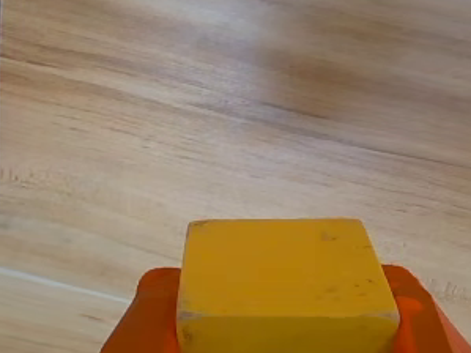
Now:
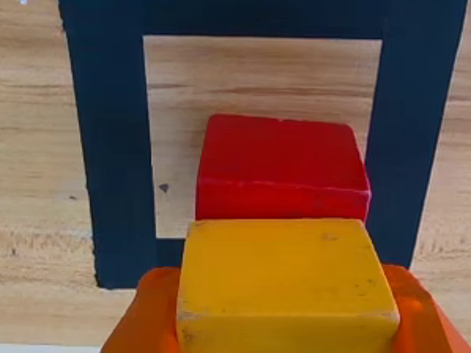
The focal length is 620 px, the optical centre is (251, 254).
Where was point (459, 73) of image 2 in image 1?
[3, 36]
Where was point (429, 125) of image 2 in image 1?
out of view
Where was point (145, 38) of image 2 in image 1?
out of view
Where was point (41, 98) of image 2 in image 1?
out of view
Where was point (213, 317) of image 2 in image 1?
moved
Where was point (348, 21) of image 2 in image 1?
out of view
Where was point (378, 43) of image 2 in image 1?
out of view
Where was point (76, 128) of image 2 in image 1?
out of view
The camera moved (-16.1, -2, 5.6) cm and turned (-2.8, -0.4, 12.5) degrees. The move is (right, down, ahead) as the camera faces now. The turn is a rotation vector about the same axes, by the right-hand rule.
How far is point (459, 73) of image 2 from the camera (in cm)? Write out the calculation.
In image 1: (3, 36)
Lens distortion: small
With the camera's turn undone = (3, 36) rotated by (2.8, 0.4, -12.5) degrees = (-41, 62)
Parallax in x = -41 − 459 = -500 px
Pixels from centre = -41 − 251 = -292 px
Depth = (focal length × move right − pixels from centre × move ahead) / parallax = (620 × (-16.1) − (-292) × 5.6) / (-500) = (-9982 − (-1635.2)) / (-500) = -8346.8 / (-500) = 16.7 cm
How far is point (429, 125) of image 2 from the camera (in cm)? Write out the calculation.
In image 1: out of view, so can't triangulate
Depth ≈ 17.3 cm
